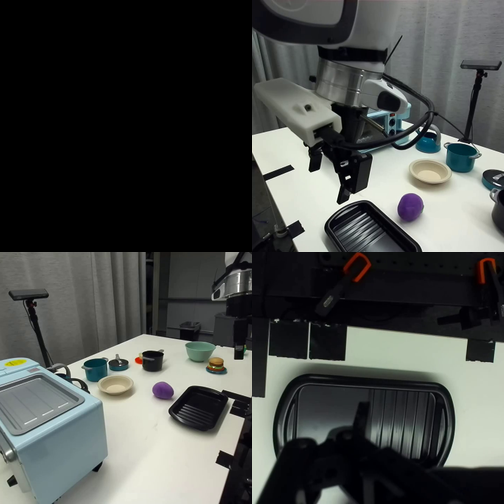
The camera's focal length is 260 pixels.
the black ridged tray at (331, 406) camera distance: 15.1 inches.
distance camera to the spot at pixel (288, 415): 13.8 inches.
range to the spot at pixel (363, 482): 3.9 inches.
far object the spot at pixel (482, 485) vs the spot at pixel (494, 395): The spot at pixel (494, 395).
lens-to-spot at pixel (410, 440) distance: 16.1 inches.
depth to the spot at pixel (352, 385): 14.4 inches.
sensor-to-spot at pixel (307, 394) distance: 14.7 inches.
